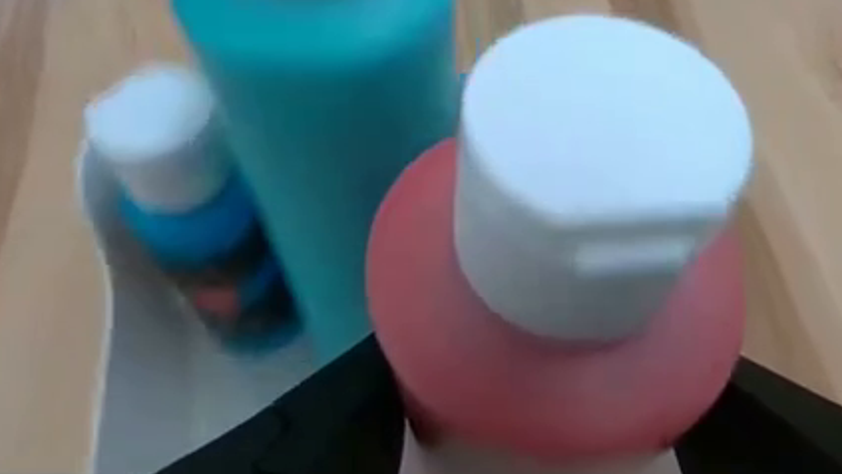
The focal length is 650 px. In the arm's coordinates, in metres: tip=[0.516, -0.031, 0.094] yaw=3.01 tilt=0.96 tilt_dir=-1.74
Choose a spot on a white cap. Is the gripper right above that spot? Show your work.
White cap: at (566, 313)
Spot straight below the gripper: (537, 353)
Gap right in the picture ≈ -0.004 m
Gap up in the picture ≈ -0.017 m, ignoring height (the point only appears above the landing spot because of the viewpoint)
Picture right, in the arm's axes = (cos(yaw), sin(yaw)) = (cos(3.01), sin(3.01)) = (-0.991, 0.131)
Picture up, in the arm's axes = (-sin(yaw), cos(yaw)) = (-0.131, -0.991)
Move = gap right × picture right + gap up × picture up = -0.004 × (-0.991, 0.131) + (-0.017) × (-0.131, -0.991) = (0.006, 0.016) m
Target = tip + move = (0.516, -0.031) + (0.006, 0.016) = (0.522, -0.015) m
Distance to move = √(0.006² + 0.016²) = 0.017 m
Lined up (within 0.02 m)? 0.017 < 0.02, so yes
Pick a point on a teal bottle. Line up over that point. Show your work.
Teal bottle: at (329, 62)
Spot straight below the gripper: (537, 353)
Gap right in the picture ≈ -0.034 m
Gap up in the picture ≈ 0.032 m
Picture right, in the arm's axes = (cos(yaw), sin(yaw)) = (cos(3.01), sin(3.01)) = (-0.991, 0.131)
Picture up, in the arm's axes = (-sin(yaw), cos(yaw)) = (-0.131, -0.991)
Move = gap right × picture right + gap up × picture up = -0.034 × (-0.991, 0.131) + 0.032 × (-0.131, -0.991) = (0.030, -0.036) m
Target = tip + move = (0.516, -0.031) + (0.030, -0.036) = (0.546, -0.067) m
Distance to move = √(0.030² + (-0.036)²) = 0.047 m
Lined up before the move (within 0.02 m)? 0.047 ≥ 0.02, so no
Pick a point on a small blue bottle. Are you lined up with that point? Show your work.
Small blue bottle: at (188, 210)
Spot straight below the gripper: (537, 353)
Gap right in the picture ≈ -0.077 m
Gap up in the picture ≈ 0.045 m
Picture right, in the arm's axes = (cos(yaw), sin(yaw)) = (cos(3.01), sin(3.01)) = (-0.991, 0.131)
Picture up, in the arm's axes = (-sin(yaw), cos(yaw)) = (-0.131, -0.991)
Move = gap right × picture right + gap up × picture up = -0.077 × (-0.991, 0.131) + 0.045 × (-0.131, -0.991) = (0.070, -0.055) m
Target = tip + move = (0.516, -0.031) + (0.070, -0.055) = (0.586, -0.086) m
Distance to move = √(0.070² + (-0.055)²) = 0.089 m
Lined up (within 0.02 m)? 0.089 ≥ 0.02, so no
